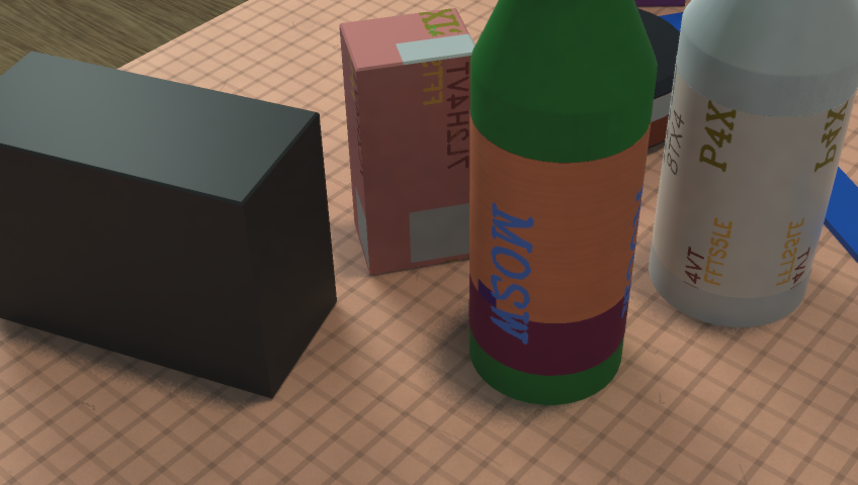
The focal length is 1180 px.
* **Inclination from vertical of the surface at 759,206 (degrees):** 0°
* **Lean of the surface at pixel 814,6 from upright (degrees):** 29°
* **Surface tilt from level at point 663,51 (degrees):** 0°
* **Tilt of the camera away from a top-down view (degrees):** 50°
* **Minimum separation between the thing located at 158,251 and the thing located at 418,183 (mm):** 19 mm
